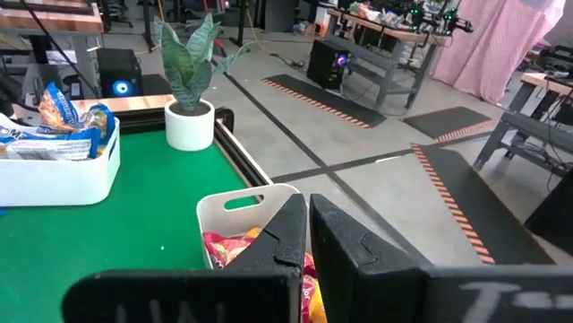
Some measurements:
The spot at pixel (542, 24) lies at roughly 3.66 m from the camera.
The scene depth at the spot at pixel (385, 82) is 3.18 m.
The straight-line distance between the spot at pixel (75, 117) and the spot at pixel (210, 218) is 0.27 m.
